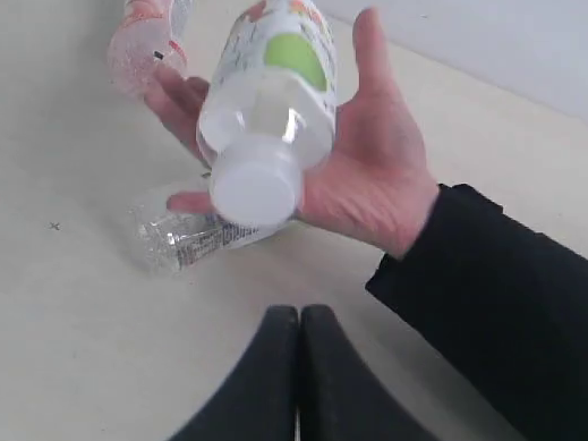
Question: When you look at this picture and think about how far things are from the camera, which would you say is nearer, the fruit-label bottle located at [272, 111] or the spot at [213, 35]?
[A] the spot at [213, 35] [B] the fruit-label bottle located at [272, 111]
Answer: B

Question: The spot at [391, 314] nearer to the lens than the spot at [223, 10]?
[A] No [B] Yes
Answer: B

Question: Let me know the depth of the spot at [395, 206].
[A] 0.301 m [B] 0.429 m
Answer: A

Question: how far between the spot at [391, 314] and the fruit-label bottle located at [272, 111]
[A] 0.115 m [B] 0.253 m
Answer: B

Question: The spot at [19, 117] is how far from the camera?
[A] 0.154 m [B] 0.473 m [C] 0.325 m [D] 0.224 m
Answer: B

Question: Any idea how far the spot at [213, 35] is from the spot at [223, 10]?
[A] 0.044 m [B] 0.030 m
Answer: A

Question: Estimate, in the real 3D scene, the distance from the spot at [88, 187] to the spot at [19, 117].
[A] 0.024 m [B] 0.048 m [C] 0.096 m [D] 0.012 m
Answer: C

